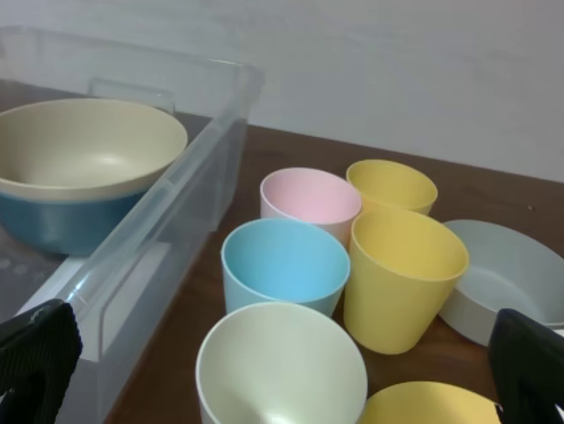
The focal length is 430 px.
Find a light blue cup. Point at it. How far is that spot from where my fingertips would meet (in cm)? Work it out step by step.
Where the fingertips would meet: pixel (276, 341), depth ~ 9.5 cm
Light blue cup: pixel (285, 258), depth ~ 29.6 cm
Forward = object depth - fingertip depth = 29.6 - 9.5 = 20.1 cm
Right of the fingertips ~ 0.6 cm
Down from the fingertips ~ 1.7 cm
Distance = sqrt(forward**2 + right**2 + down**2) = sqrt(20.1**2 + 0.6**2 + 1.7**2) = 20.2 cm
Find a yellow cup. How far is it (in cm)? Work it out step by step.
Pixel: (406, 250)
Edge pixels: (396, 352), (414, 212)
Span in pixels = sqrt((414 - 396)**2 + (352 - 212)**2) = 141 px
True span ~ 9.9 cm
Depth = focal length * true span / span in pixels = 430 * 9.9 / 141 = 30.2 cm
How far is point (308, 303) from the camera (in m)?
0.227
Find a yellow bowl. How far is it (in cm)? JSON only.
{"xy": [421, 403], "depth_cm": 23.1}
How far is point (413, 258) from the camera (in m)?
0.320
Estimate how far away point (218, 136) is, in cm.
27.7
